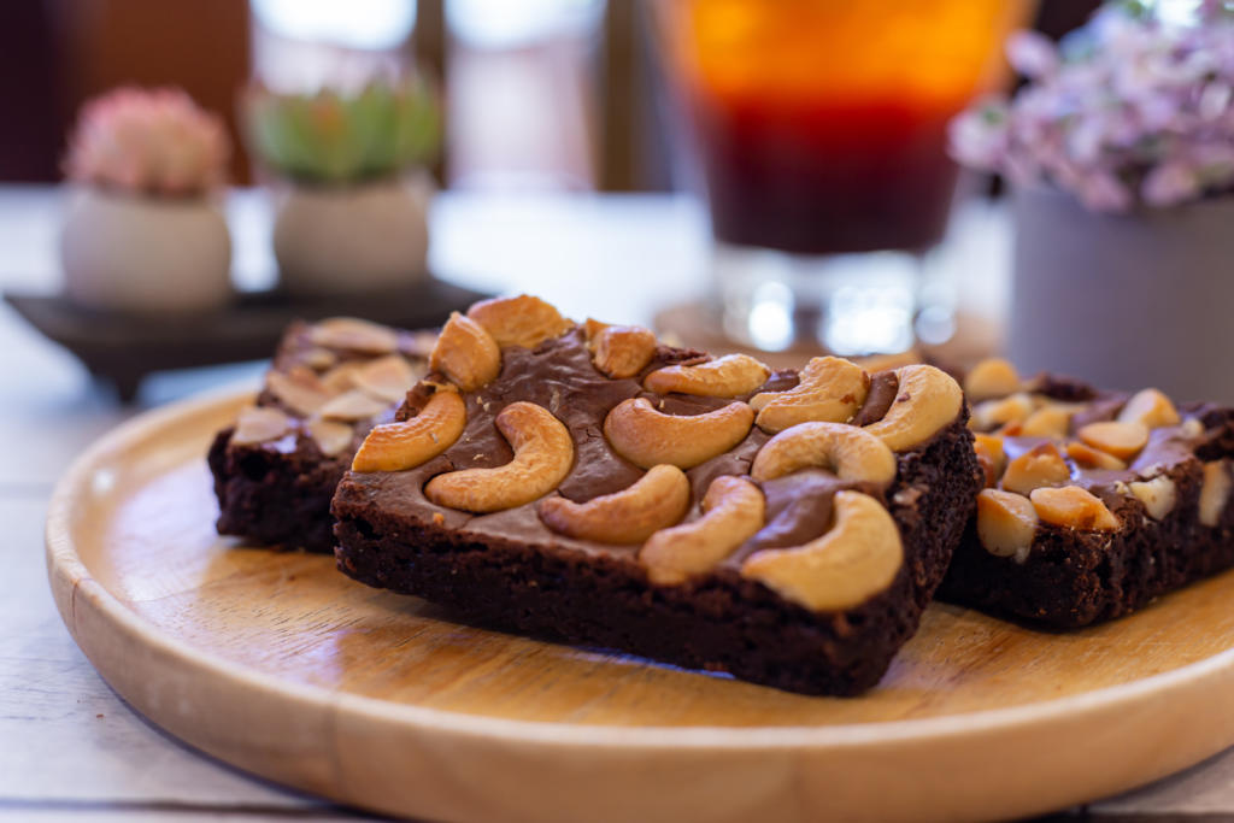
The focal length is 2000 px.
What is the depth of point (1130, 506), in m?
0.308
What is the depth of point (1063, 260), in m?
0.414
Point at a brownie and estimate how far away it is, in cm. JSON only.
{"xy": [615, 475], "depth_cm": 29.8}
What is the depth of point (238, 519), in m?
0.335
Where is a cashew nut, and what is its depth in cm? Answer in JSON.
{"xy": [835, 559], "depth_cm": 27.1}
